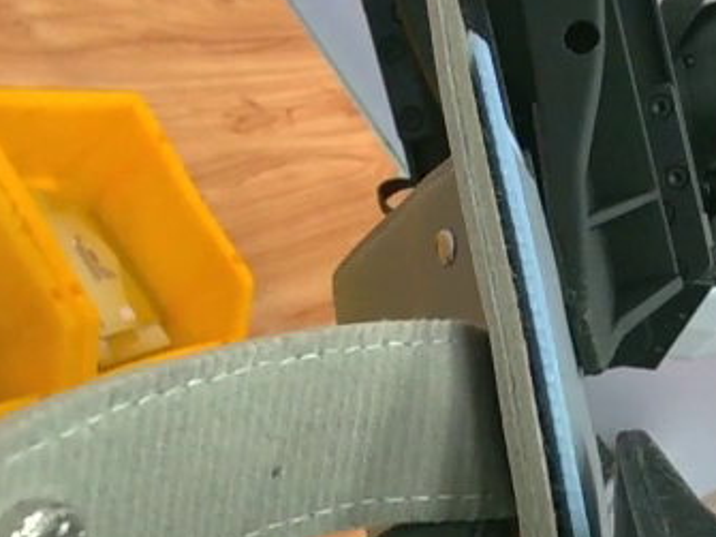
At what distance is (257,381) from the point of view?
0.104 metres

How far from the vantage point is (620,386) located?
0.964m

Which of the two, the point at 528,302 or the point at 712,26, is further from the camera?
the point at 712,26

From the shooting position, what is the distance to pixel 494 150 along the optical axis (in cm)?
11.7

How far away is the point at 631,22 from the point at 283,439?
0.171m

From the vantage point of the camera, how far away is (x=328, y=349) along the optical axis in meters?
0.106

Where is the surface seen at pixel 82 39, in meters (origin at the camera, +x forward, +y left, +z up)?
(0.741, 0.192, 0.165)

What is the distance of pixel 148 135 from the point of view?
0.608 metres

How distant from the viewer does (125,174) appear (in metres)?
0.623

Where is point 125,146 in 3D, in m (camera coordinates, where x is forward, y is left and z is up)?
(0.617, 0.137, 0.073)

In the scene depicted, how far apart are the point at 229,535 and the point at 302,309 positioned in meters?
0.628

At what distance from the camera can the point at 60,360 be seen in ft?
1.631

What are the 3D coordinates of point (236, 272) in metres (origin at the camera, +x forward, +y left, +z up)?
(0.589, 0.069, -0.003)

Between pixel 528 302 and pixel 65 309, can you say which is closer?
pixel 528 302

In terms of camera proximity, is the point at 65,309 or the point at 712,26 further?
the point at 65,309

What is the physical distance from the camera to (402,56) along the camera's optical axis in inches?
9.17

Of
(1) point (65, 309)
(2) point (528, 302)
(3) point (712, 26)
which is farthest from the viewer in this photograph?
(1) point (65, 309)

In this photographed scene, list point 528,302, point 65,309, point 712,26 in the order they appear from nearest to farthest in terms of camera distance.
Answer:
1. point 528,302
2. point 712,26
3. point 65,309

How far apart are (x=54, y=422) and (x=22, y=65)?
635 mm

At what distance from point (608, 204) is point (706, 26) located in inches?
4.27

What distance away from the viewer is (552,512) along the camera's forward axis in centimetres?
10.0

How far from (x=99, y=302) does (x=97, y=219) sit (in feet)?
0.224

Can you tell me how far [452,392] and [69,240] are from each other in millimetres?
531
